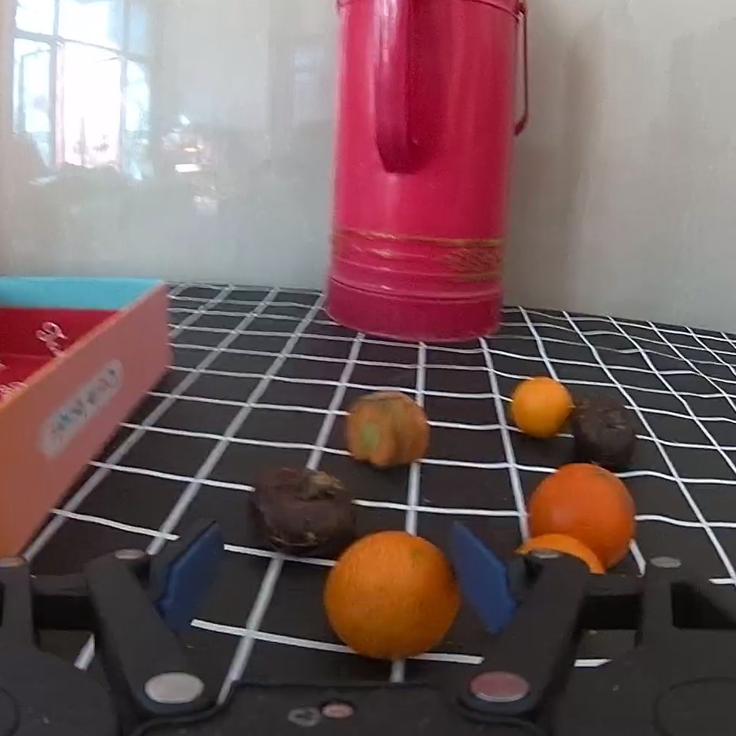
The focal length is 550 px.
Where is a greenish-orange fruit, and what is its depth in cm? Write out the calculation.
Location: (386, 429)
Opposite edges: (345, 430), (429, 430)
Apparent span = 429 - 345 = 84 px
Physical span ≈ 3.7 cm
Depth = focal length × physical span / apparent span = 550 × 3.7 / 84 = 24.2 cm
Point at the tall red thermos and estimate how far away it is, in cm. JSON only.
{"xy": [427, 127], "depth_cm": 33.5}
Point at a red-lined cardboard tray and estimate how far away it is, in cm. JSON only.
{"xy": [5, 446], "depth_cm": 16.5}
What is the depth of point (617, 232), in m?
0.479
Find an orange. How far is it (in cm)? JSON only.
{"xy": [392, 594], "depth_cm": 13.8}
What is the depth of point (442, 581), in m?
0.142
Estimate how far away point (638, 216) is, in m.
0.468
